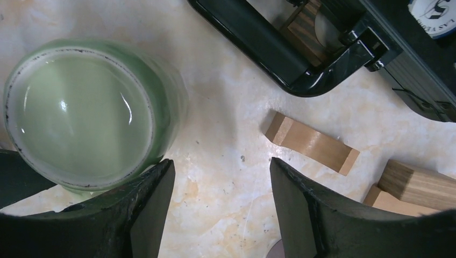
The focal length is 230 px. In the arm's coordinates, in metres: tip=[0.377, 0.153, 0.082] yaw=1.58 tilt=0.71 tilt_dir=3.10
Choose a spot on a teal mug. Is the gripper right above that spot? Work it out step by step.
Teal mug: at (95, 97)
Spot straight below the gripper: (219, 141)
Error right in the image ~ -0.062 m
Error up in the image ~ 0.042 m
Image right, in the arm's axes = (cos(yaw), sin(yaw)) = (cos(1.58), sin(1.58)) = (-0.009, 1.000)
Image up, in the arm's axes = (-sin(yaw), cos(yaw)) = (-1.000, -0.009)
Move = error right * image right + error up * image up = -0.062 * (-0.009, 1.000) + 0.042 * (-1.000, -0.009) = (-0.041, -0.062) m
New position = tip + move = (0.377, 0.153) + (-0.041, -0.062) = (0.336, 0.091) m
Length of the move = sqrt((-0.041)**2 + (-0.062)**2) = 0.074 m
Lined up (within 0.02 m)? 0.074 >= 0.02, so no
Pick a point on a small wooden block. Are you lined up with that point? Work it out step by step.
Small wooden block: at (289, 134)
Spot straight below the gripper: (219, 141)
Error right in the image ~ 0.058 m
Error up in the image ~ 0.010 m
Image right, in the arm's axes = (cos(yaw), sin(yaw)) = (cos(1.58), sin(1.58)) = (-0.009, 1.000)
Image up, in the arm's axes = (-sin(yaw), cos(yaw)) = (-1.000, -0.009)
Move = error right * image right + error up * image up = 0.058 * (-0.009, 1.000) + 0.010 * (-1.000, -0.009) = (-0.011, 0.058) m
New position = tip + move = (0.377, 0.153) + (-0.011, 0.058) = (0.366, 0.211) m
Length of the move = sqrt((-0.011)**2 + 0.058**2) = 0.059 m
Lined up (within 0.02 m)? 0.059 >= 0.02, so no
